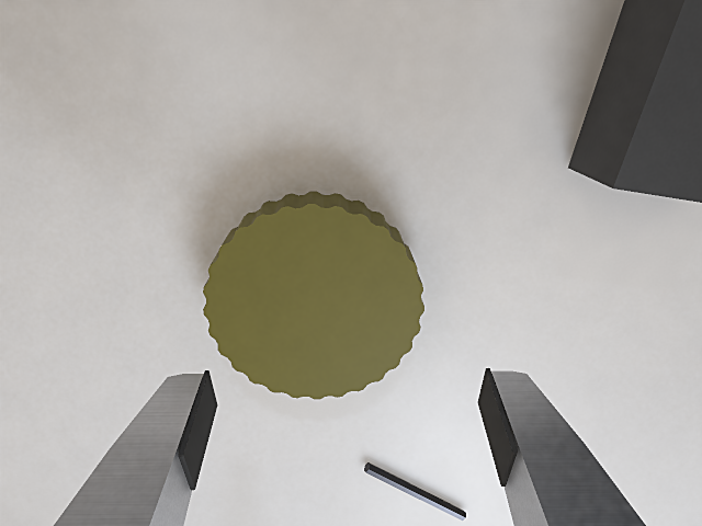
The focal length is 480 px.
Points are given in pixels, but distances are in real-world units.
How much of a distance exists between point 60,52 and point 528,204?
0.120 m

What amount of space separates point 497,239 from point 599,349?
5.2 centimetres

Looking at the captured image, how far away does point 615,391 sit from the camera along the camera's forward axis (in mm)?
154

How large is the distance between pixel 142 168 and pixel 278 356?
6.0cm

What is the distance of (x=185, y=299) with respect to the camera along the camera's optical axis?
0.136 metres

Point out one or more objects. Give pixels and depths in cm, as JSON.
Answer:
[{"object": "cap", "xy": [314, 296], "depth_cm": 12.3}]

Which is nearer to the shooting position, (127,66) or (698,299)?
(127,66)

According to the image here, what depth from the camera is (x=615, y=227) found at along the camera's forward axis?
13.1cm

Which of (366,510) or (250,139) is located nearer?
(250,139)

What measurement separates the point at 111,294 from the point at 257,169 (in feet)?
0.183

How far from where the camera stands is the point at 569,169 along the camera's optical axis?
0.125 m

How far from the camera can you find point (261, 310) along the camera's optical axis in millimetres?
124

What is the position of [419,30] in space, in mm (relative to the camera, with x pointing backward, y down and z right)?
(-110, -54, 16)

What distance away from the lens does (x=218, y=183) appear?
12.3 cm

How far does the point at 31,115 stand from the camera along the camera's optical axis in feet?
0.377

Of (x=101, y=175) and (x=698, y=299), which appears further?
(x=698, y=299)

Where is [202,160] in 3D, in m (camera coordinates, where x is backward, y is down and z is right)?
(-0.120, -0.026, -0.038)

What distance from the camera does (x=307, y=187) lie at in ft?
0.407
